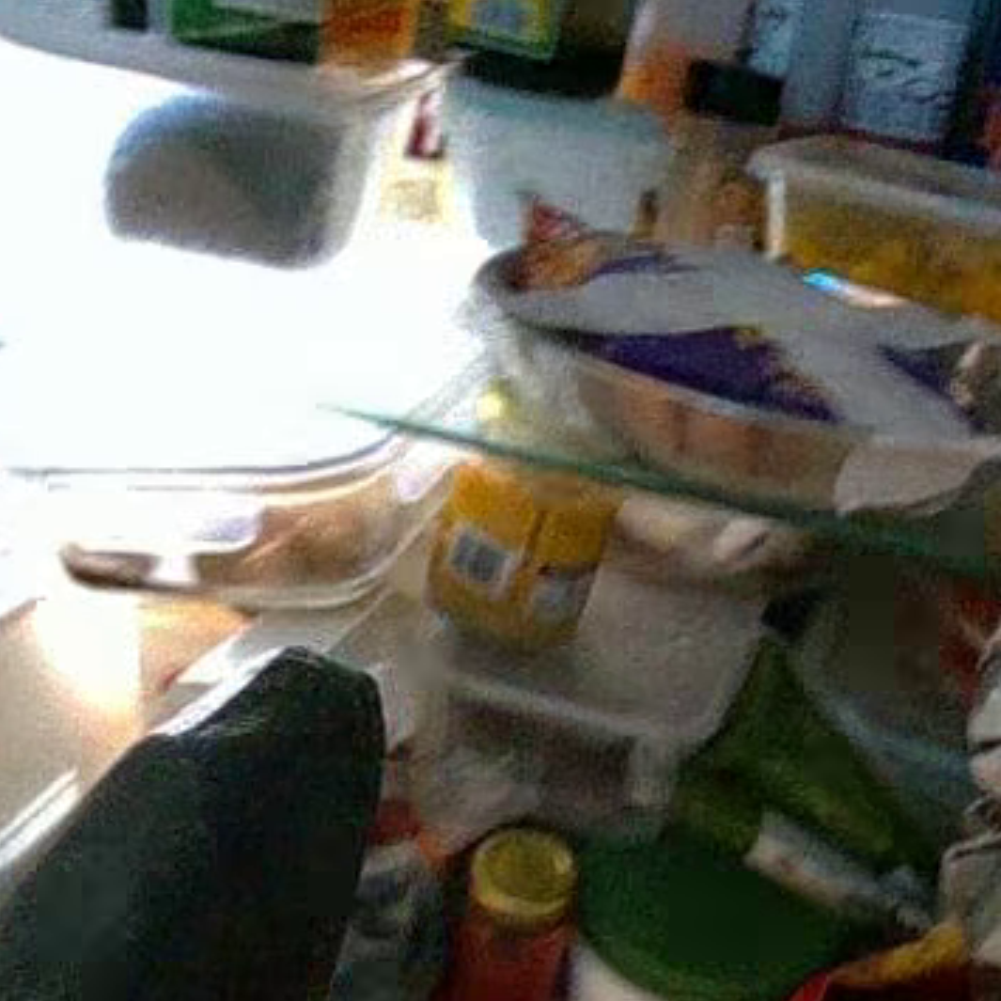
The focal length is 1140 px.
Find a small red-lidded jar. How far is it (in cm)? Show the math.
Location: (503, 954)
Edge pixels: (451, 941), (570, 966)
Apparent size = √((570 − 451)² + (966 − 941)²) = 122 px
True size ≈ 4.3 cm
Depth = focal length × true size / apparent size = 1140 × 4.3 / 122 = 40.2 cm
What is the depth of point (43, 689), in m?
0.43
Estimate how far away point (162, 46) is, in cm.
26.9
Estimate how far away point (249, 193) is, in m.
0.32
